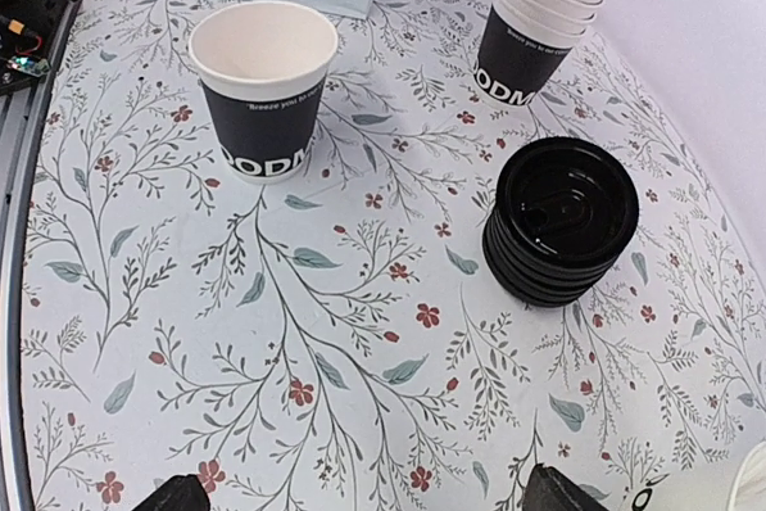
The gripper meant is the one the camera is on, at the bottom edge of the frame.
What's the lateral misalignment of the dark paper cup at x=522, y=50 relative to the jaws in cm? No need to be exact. I'd say 14 centimeters to the right.
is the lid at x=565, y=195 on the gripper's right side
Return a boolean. true
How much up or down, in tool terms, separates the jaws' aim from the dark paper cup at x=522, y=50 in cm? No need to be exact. 12 centimeters up in the tool frame.
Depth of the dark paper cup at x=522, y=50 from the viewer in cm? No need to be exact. Approximately 31 centimeters.
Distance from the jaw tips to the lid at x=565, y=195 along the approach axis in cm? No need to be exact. 20 centimeters in the pointing direction.
